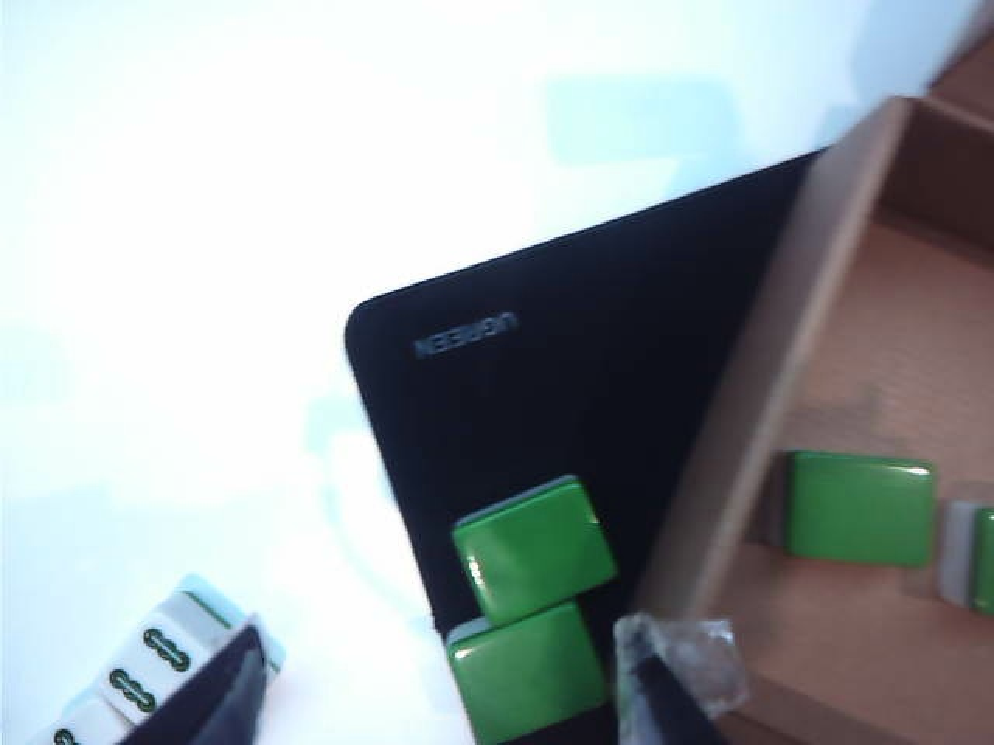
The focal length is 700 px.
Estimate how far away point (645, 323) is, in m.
0.241
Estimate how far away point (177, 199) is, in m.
0.246
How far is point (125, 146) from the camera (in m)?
0.246
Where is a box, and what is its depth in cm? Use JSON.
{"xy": [864, 353], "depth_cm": 23.8}
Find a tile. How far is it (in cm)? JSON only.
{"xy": [533, 550], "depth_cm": 21.7}
